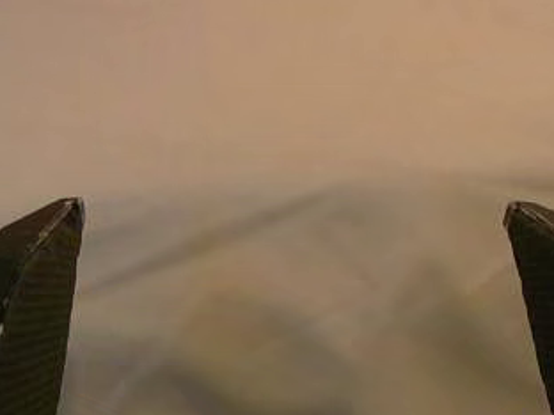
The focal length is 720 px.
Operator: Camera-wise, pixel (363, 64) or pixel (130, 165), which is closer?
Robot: Pixel (130, 165) is closer.
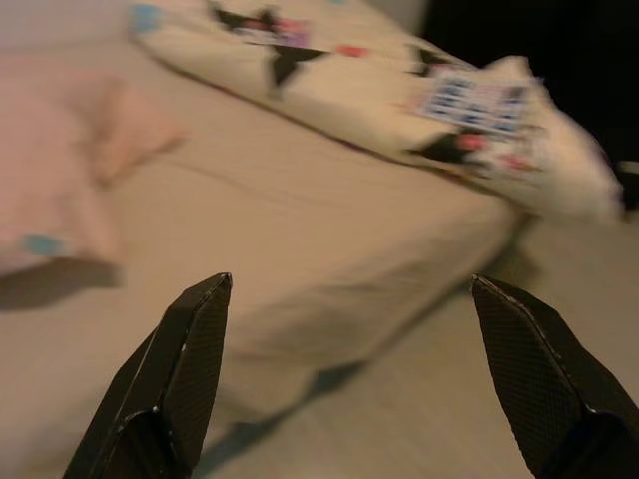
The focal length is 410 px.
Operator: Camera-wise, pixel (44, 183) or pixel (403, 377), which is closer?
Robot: Pixel (44, 183) is closer.
